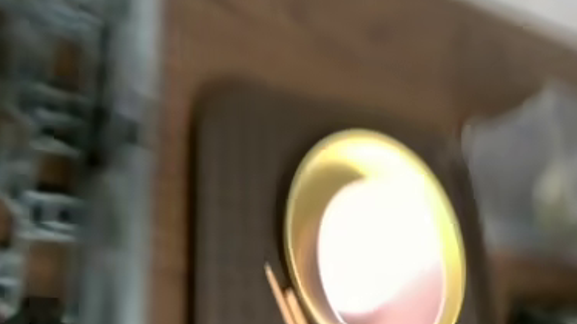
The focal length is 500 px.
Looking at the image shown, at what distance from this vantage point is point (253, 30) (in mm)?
437

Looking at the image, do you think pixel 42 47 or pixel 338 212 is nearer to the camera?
pixel 42 47

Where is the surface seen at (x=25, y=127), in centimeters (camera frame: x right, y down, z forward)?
(-15.5, -2.1, 29.2)

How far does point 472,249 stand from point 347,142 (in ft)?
0.590

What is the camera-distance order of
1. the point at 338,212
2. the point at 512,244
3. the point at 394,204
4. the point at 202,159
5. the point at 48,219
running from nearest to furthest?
the point at 48,219 < the point at 202,159 < the point at 338,212 < the point at 394,204 < the point at 512,244

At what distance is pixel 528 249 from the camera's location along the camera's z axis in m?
0.560

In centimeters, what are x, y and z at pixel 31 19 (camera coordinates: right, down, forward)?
(-16.3, -9.1, 31.3)

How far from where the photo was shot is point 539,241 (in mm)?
565

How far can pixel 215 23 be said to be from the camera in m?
0.415

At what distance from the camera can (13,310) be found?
25.9 cm

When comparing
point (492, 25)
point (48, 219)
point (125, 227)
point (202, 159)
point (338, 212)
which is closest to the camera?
point (125, 227)

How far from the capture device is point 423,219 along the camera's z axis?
0.462m

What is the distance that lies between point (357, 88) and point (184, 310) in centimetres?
26.9

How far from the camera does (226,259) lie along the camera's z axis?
34.9cm

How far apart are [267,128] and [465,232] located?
0.233 metres

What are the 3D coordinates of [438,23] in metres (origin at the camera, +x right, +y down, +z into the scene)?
(0.183, -0.168, 0.611)

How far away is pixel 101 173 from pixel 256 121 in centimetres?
16.0

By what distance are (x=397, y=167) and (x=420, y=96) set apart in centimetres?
11.6

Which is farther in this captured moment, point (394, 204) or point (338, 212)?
point (394, 204)

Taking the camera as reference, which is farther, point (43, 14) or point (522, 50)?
point (522, 50)

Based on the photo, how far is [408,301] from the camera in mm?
426

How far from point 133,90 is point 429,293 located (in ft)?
1.033

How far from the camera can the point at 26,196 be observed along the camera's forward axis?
0.280 meters
